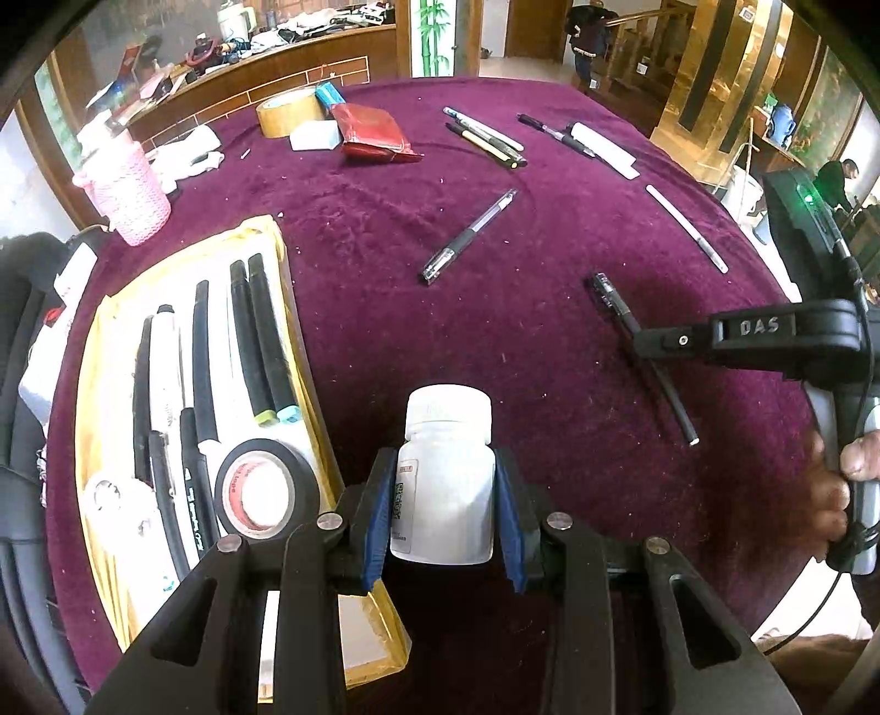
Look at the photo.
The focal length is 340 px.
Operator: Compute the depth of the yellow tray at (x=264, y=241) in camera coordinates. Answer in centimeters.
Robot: ~21.2 cm
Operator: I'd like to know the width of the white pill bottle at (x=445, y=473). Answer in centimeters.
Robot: ~3.1 cm
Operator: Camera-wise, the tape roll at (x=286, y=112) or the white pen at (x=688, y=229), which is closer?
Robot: the white pen
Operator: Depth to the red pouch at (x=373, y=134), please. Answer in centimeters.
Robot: ~28.7 cm
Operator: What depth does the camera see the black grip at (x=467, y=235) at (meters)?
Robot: ~0.244 m
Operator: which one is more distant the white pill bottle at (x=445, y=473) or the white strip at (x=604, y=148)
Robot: the white strip
